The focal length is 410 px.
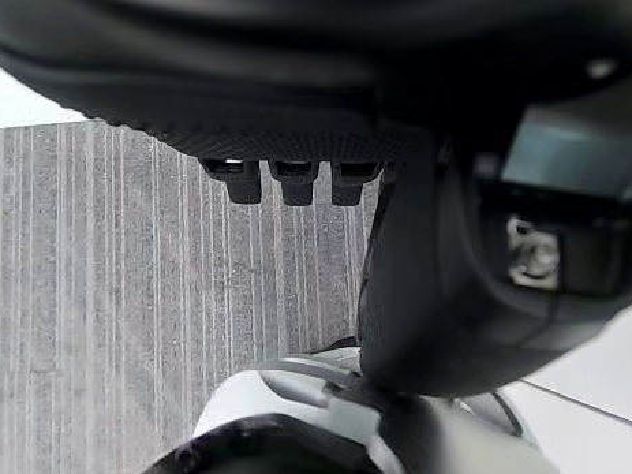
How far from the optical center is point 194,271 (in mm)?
651

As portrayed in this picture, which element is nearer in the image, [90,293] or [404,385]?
[404,385]

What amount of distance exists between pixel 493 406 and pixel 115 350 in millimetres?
652

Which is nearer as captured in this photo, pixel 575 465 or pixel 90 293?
pixel 575 465

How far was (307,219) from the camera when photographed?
0.647 meters

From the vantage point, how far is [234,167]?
0.374 feet

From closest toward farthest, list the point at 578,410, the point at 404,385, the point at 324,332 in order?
the point at 404,385 < the point at 578,410 < the point at 324,332

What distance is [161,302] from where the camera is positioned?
2.125ft

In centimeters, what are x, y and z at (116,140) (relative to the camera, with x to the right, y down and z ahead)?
(-33.4, -16.2, 70.0)

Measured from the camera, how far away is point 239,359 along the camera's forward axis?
622 mm

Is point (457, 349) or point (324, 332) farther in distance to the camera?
point (324, 332)

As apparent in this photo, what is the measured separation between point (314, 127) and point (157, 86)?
0.072 ft

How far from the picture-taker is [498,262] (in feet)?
0.160

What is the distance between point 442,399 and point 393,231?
0.134 feet

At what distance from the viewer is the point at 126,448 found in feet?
2.026

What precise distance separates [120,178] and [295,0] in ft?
2.374

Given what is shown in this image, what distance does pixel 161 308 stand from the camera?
0.646 meters

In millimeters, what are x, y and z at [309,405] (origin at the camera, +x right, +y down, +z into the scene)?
(-1, 39, 91)

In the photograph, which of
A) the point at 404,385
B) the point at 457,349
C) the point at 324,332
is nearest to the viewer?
the point at 457,349

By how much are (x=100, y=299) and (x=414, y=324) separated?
0.703 metres

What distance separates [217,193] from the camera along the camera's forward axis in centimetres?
66.9

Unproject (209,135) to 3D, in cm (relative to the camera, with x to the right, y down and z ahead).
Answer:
(-1.8, -1.7, 7.1)

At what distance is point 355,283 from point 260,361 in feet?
0.622
